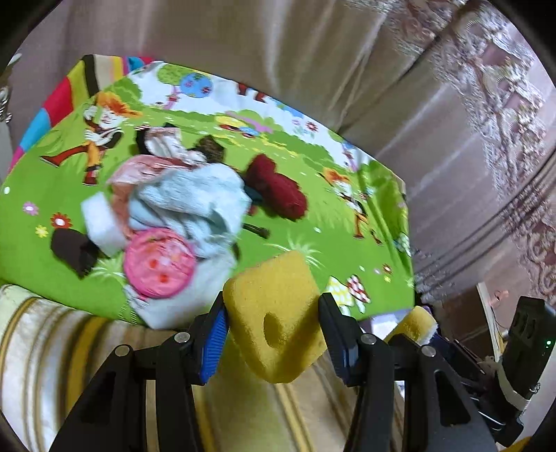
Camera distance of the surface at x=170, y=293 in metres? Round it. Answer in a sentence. The camera sees the surface at x=170, y=293 at a depth of 0.18 metres.
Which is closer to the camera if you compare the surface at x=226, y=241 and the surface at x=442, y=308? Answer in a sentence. Of the surface at x=226, y=241 and the surface at x=442, y=308, the camera is closer to the surface at x=226, y=241.
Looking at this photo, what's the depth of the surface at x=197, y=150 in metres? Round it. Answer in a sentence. The estimated depth of the surface at x=197, y=150 from the camera is 0.31 metres.
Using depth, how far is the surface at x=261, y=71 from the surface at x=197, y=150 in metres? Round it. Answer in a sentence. The 3D distance between the surface at x=261, y=71 and the surface at x=197, y=150 comes to 0.38 metres.
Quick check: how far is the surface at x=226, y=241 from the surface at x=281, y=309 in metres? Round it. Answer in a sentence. The surface at x=281, y=309 lies at a distance from the surface at x=226, y=241 of about 0.13 metres.
